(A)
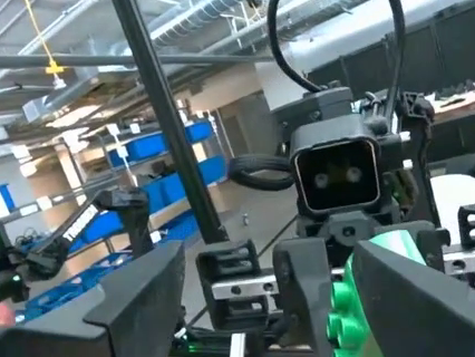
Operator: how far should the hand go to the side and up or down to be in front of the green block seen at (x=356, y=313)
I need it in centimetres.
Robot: 2.4 to the right, 1.6 down
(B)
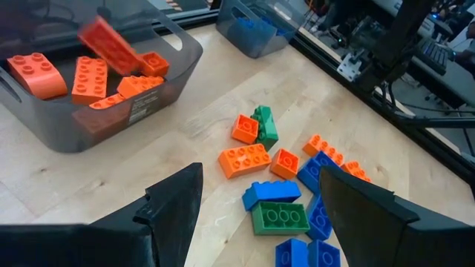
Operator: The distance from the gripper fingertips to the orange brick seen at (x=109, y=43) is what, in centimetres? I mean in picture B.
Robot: 29.3
